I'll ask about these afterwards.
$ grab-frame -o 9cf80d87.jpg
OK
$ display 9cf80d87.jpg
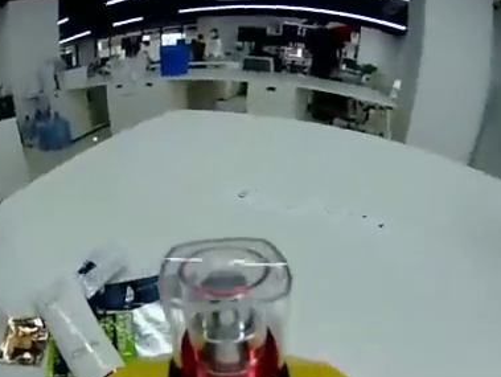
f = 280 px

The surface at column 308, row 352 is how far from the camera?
8.2 inches

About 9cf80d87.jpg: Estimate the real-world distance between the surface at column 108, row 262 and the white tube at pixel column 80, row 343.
5.3 inches

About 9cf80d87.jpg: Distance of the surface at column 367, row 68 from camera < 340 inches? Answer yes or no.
yes

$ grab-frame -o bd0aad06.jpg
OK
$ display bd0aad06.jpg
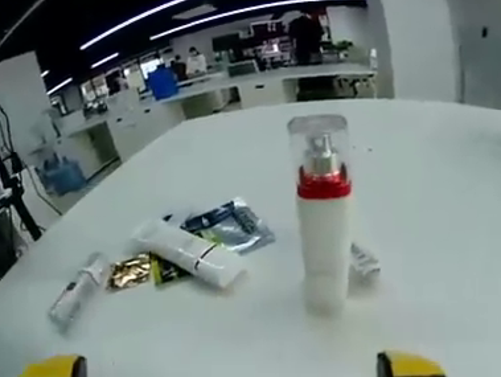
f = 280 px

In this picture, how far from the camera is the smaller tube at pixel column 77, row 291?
11.0 inches

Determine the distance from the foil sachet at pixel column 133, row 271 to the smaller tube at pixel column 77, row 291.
3.2 inches

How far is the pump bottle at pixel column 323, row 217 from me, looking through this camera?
7.2 inches

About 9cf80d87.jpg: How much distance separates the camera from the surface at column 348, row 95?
80.9 inches

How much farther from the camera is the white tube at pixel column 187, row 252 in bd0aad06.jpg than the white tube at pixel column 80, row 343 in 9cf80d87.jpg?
5.4 inches

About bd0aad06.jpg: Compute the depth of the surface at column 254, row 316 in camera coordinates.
9.5 inches

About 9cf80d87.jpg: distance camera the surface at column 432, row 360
7.5 inches

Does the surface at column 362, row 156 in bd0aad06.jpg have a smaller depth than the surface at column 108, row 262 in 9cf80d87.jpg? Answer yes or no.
no

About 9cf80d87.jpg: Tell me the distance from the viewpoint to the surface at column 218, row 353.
3.0 inches

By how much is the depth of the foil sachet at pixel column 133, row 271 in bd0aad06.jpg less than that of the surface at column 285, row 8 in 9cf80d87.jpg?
171.5 inches

